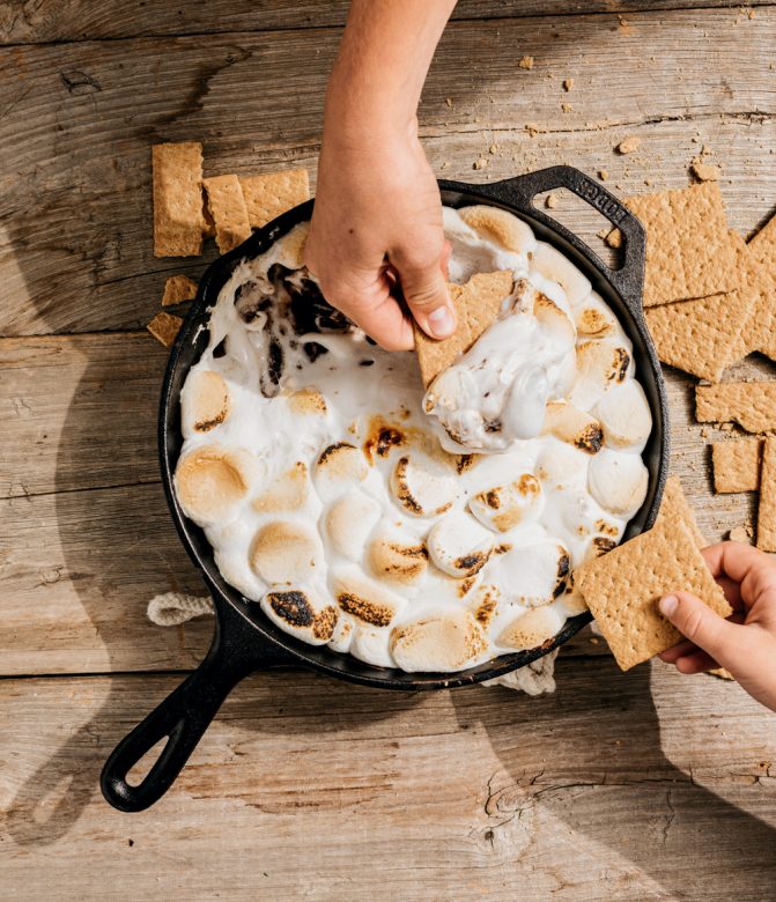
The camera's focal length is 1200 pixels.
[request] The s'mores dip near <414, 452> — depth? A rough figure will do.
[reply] about 24 inches
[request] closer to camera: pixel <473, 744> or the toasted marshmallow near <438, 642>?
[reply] the toasted marshmallow near <438, 642>
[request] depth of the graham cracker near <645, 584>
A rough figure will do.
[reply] about 25 inches
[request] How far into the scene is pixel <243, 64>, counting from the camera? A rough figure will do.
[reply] about 28 inches
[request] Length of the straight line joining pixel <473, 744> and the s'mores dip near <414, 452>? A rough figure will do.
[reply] about 8 inches
